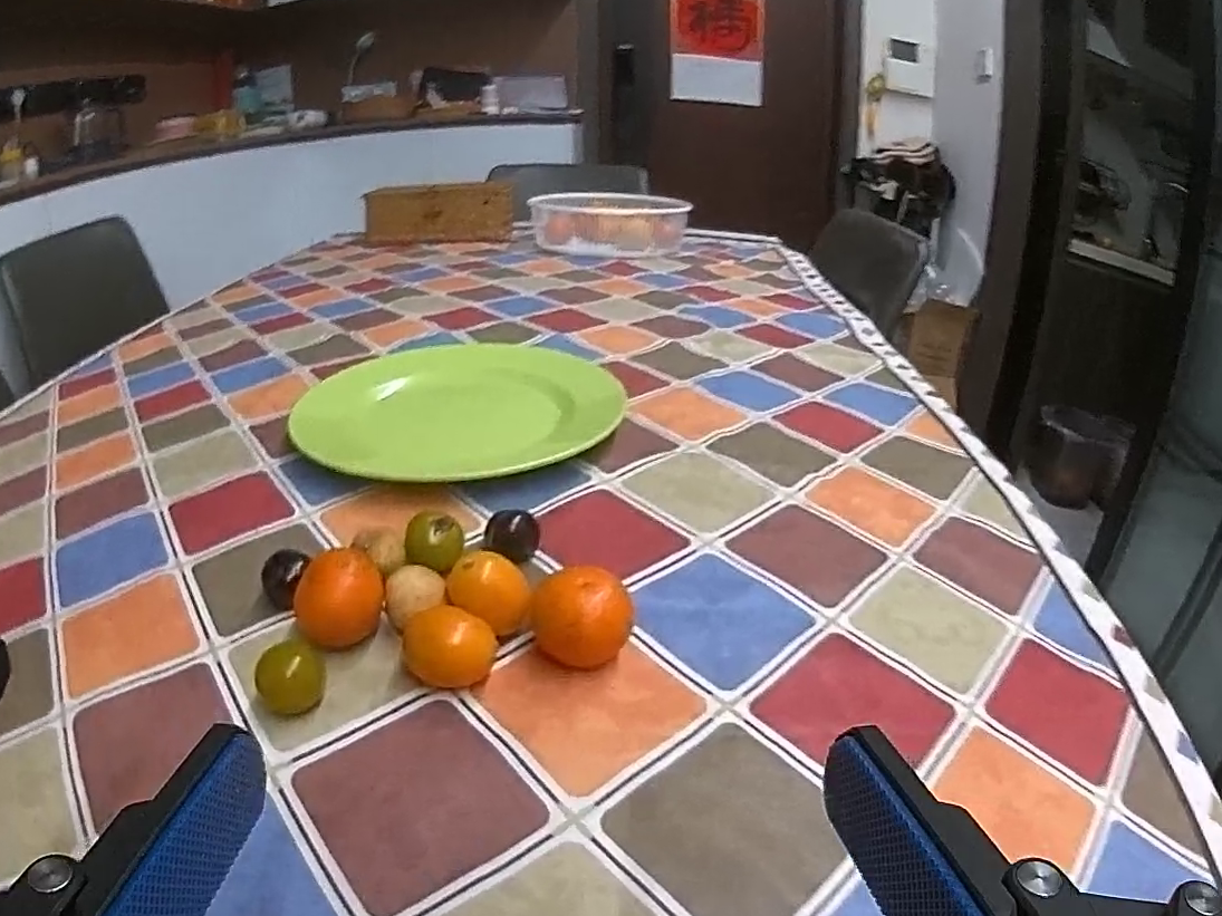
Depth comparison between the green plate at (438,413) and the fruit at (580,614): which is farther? The green plate
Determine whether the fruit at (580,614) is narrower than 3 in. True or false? True
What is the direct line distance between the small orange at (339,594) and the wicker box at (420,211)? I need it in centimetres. ~99.4 cm
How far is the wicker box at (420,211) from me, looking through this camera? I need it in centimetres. ~106.7 cm
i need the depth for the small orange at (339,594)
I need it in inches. ~10.0 in
